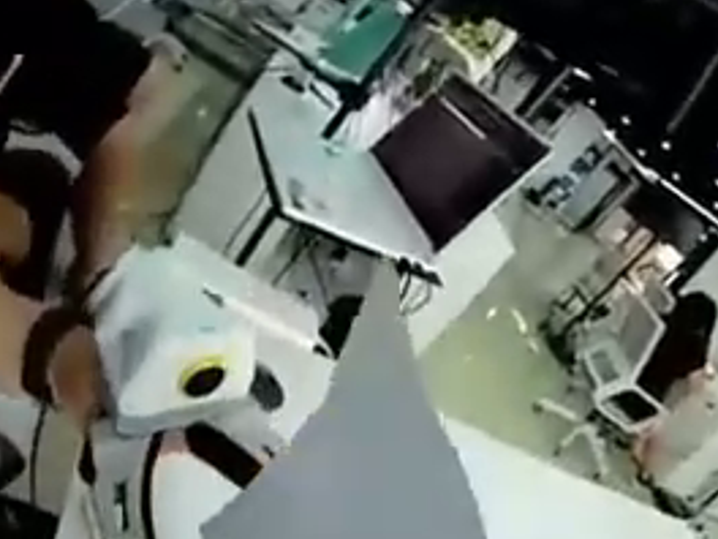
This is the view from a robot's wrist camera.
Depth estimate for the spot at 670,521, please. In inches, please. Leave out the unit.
40.5

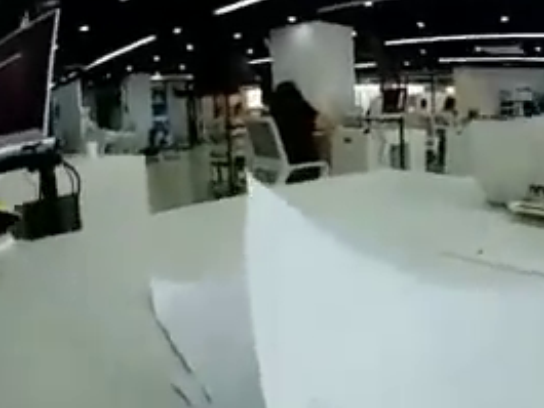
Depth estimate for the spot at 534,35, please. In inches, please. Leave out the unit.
194.7

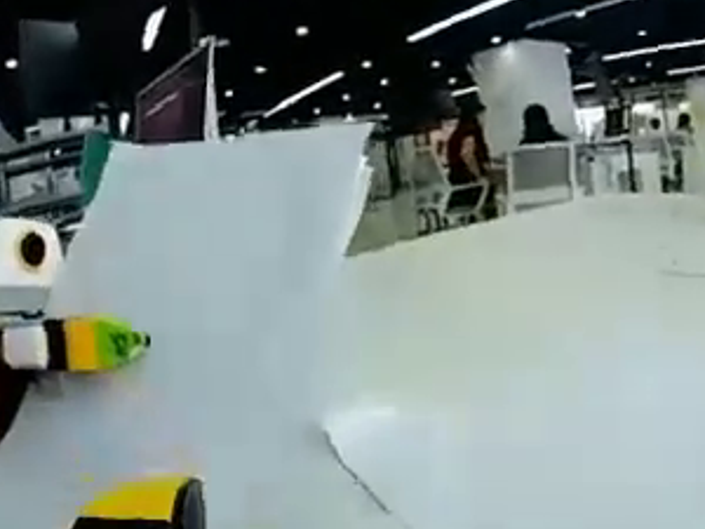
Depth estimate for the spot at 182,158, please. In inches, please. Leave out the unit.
11.8

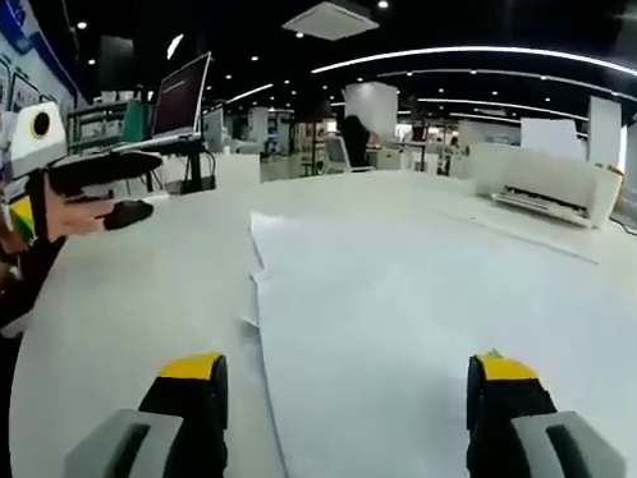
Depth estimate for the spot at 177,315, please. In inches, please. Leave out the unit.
6.5

